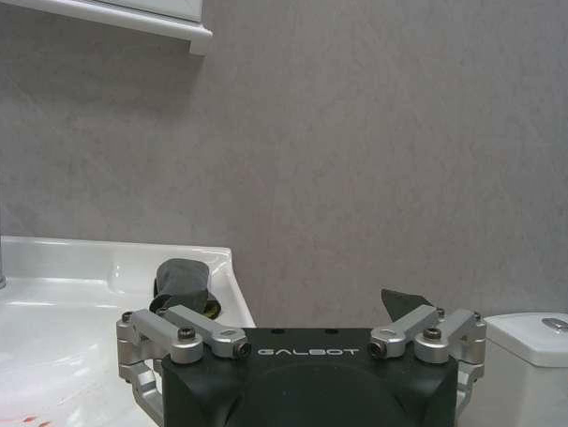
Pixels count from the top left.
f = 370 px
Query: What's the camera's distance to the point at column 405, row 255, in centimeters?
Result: 86.5 centimeters.
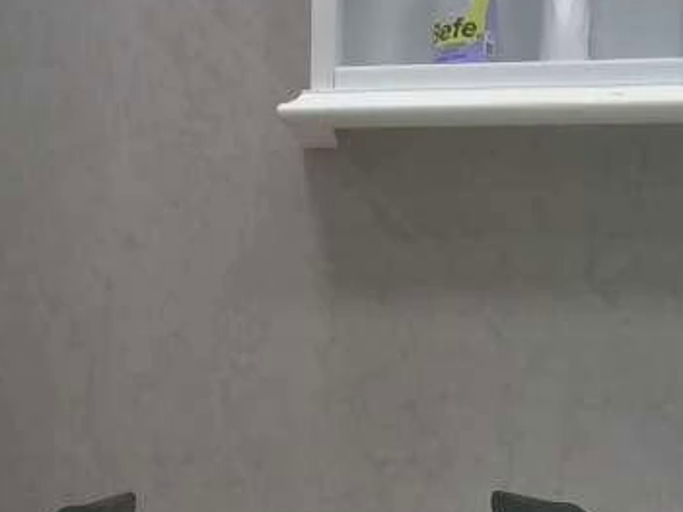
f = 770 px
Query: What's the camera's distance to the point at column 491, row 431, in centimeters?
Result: 64.3 centimeters.
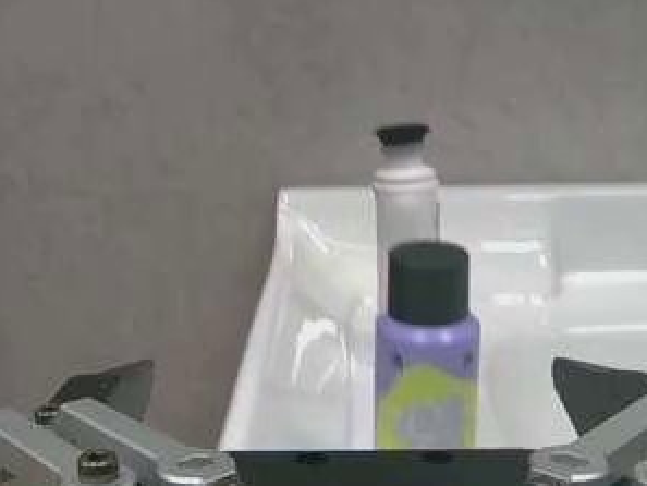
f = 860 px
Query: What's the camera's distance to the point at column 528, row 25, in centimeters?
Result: 65.2 centimeters.
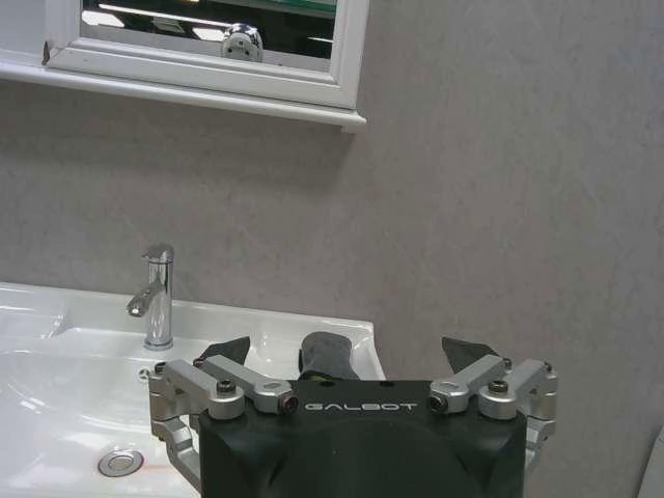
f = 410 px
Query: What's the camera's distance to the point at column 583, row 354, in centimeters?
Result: 85.1 centimeters.
